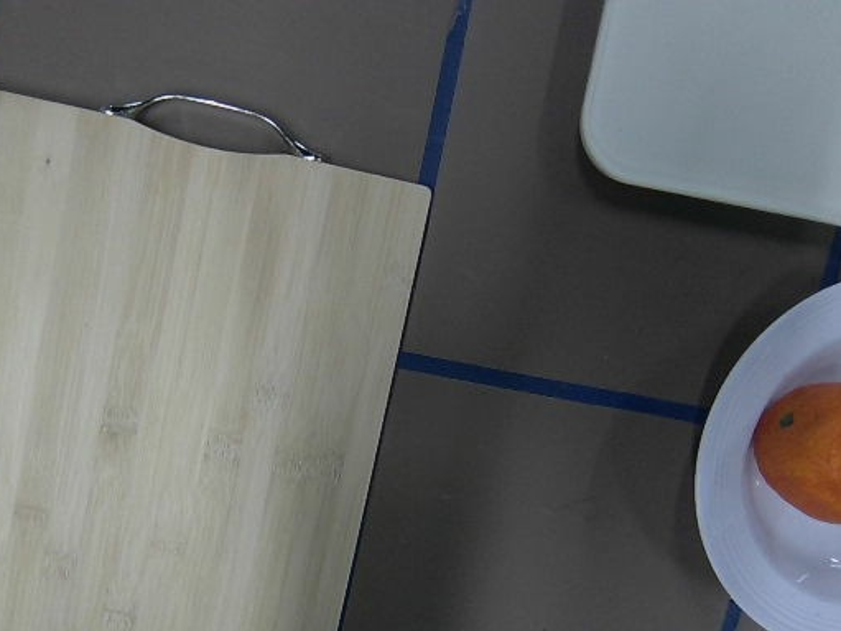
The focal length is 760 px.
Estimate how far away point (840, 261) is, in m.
0.43
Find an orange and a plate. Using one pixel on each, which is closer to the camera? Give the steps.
Orange: pixel (812, 440), depth ~ 39.5 cm
Plate: pixel (797, 572), depth ~ 44.3 cm
Depths: 39.5 < 44.3
Closer: orange
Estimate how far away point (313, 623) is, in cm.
44.3
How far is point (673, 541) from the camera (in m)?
0.46
